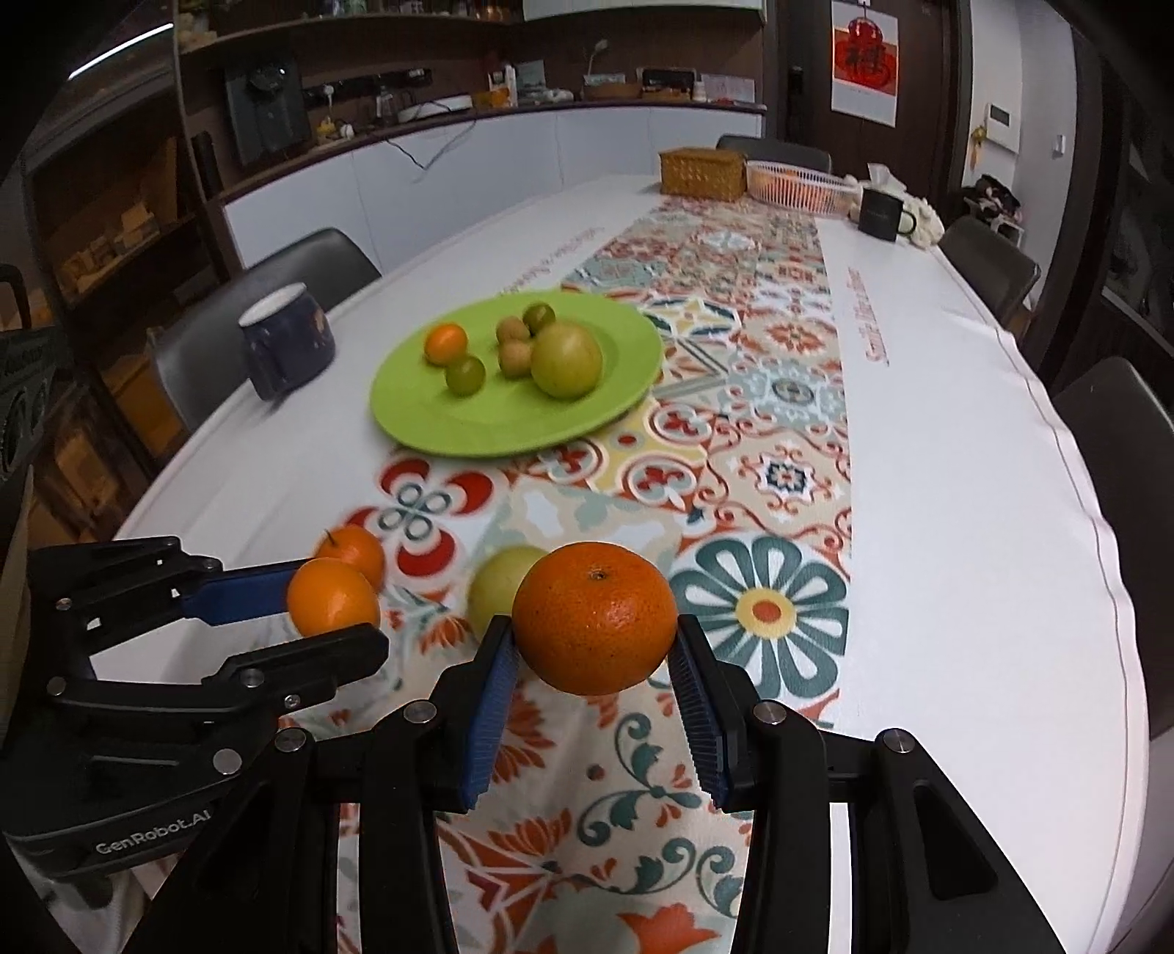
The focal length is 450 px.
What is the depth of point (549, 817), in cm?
14.4
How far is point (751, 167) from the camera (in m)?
0.72
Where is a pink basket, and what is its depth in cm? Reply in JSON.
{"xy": [776, 183], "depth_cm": 67.8}
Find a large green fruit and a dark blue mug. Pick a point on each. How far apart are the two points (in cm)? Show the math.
Large green fruit: pixel (499, 577), depth ≈ 16.9 cm
Dark blue mug: pixel (287, 332), depth ≈ 31.8 cm
Offset in the image plane ≈ 30.2 cm
Depth offset = 31.8 − 16.9 = 14.9 cm
Distance = √(offset in the image plane² + depth offset²) = √(30.2² + 14.9²) = 33.7 cm
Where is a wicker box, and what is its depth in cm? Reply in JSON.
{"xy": [698, 173], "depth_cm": 69.8}
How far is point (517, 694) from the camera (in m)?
0.18
